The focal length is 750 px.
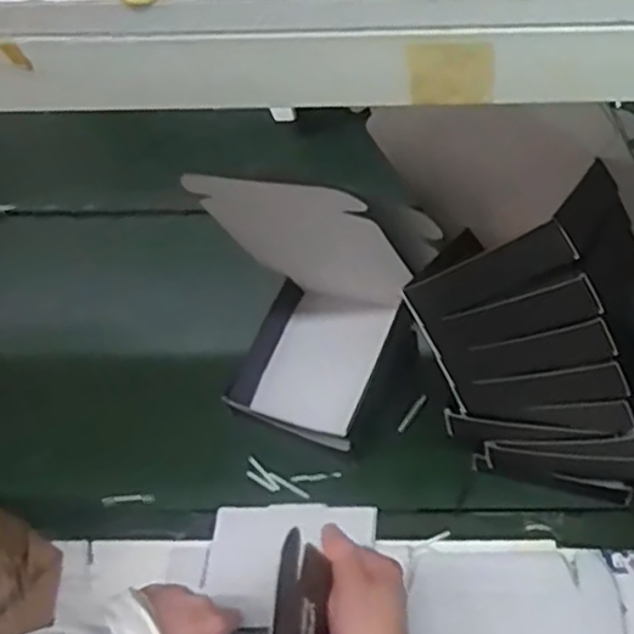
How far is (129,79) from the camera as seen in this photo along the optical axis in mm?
342

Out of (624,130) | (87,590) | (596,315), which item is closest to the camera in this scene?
(596,315)

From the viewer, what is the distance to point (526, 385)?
0.62 m

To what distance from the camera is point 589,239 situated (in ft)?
1.80

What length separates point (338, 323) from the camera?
82.5 centimetres

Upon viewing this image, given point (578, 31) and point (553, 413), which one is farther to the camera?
point (553, 413)

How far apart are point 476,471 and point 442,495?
0.04m

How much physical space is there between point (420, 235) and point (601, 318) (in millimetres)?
207

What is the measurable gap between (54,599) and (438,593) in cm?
34.7

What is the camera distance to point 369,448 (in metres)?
0.80

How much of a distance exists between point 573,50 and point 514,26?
0.099 ft

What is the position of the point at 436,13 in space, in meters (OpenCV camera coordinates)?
(0.049, -0.126, 0.298)

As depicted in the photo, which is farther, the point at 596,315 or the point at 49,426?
the point at 49,426

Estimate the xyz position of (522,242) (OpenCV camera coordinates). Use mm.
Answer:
(152, -54, 535)

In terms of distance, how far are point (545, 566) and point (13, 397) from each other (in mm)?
592

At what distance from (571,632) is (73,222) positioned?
79.9 cm

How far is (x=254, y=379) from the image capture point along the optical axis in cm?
83.8

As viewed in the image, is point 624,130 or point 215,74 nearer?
point 215,74

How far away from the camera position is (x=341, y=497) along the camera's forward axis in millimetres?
765

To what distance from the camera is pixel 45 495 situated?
32.63 inches

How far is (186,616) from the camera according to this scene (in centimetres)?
64.0

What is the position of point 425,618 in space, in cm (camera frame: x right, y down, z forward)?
(10.0, 26.8, 69.2)

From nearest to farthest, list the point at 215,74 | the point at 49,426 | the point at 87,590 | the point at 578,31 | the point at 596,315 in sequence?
the point at 578,31 → the point at 215,74 → the point at 596,315 → the point at 87,590 → the point at 49,426
